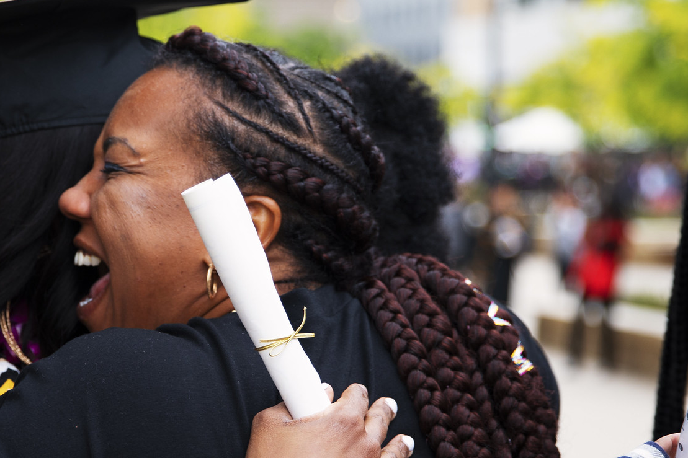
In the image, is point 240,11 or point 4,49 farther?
point 240,11

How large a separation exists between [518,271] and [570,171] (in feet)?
50.4

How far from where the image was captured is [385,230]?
3.03m

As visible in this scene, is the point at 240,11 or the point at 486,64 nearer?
the point at 240,11

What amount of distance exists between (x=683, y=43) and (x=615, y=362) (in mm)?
7237

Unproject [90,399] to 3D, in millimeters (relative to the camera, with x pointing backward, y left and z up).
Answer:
(-1556, 371, -249)

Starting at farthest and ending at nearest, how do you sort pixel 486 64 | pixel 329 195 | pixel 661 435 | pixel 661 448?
pixel 486 64 > pixel 661 435 > pixel 329 195 > pixel 661 448

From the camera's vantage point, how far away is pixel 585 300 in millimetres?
10956

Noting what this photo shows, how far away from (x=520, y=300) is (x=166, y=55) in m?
15.0

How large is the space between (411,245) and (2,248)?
1.25m

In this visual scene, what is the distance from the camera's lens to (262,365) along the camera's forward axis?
1678 millimetres

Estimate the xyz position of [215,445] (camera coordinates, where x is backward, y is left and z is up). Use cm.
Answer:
(-159, 19, -32)

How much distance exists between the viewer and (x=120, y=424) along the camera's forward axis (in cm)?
155

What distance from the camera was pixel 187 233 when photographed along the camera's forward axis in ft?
6.23

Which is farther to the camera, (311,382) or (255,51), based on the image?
(255,51)

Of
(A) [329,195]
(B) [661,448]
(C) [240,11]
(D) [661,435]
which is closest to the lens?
(B) [661,448]

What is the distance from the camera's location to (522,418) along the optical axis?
1.81 metres

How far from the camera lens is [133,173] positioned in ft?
6.39

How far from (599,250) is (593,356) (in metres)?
1.26

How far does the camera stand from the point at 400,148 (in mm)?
3093

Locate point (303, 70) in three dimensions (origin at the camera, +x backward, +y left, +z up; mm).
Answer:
(-2147, 81, 309)

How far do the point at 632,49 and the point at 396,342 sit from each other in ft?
57.2

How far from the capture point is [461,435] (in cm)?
175
